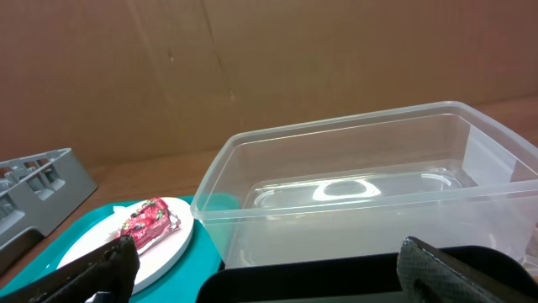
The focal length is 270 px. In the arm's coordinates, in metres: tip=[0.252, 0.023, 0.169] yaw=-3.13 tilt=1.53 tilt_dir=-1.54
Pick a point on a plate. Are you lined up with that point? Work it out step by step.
Plate: pixel (163, 253)
Spot straight below the gripper: below the picture
Error right in the picture ≈ -0.181 m
Error up in the picture ≈ 0.186 m
Picture right, in the arm's axes = (cos(yaw), sin(yaw)) = (cos(-3.13), sin(-3.13)) = (-1.000, -0.012)
Picture up, in the arm's axes = (-sin(yaw), cos(yaw)) = (0.012, -1.000)
Move = error right * picture right + error up * picture up = -0.181 * (-1.000, -0.012) + 0.186 * (0.012, -1.000) = (0.183, -0.184) m
New position = tip + move = (0.252, 0.023) + (0.183, -0.184) = (0.435, -0.161) m
Distance to move = sqrt(0.183^2 + (-0.184)^2) = 0.260 m
Lined up (within 0.02 m)? 0.260 >= 0.02, so no
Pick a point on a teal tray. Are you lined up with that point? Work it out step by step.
Teal tray: pixel (176, 287)
Spot straight below the gripper: below the picture
Error right in the picture ≈ -0.150 m
Error up in the picture ≈ 0.139 m
Picture right, in the arm's axes = (cos(yaw), sin(yaw)) = (cos(-3.13), sin(-3.13)) = (-1.000, -0.012)
Picture up, in the arm's axes = (-sin(yaw), cos(yaw)) = (0.012, -1.000)
Move = error right * picture right + error up * picture up = -0.150 * (-1.000, -0.012) + 0.139 * (0.012, -1.000) = (0.152, -0.137) m
New position = tip + move = (0.252, 0.023) + (0.152, -0.137) = (0.404, -0.114) m
Distance to move = sqrt(0.152^2 + (-0.137)^2) = 0.205 m
Lined up (within 0.02 m)? 0.205 >= 0.02, so no
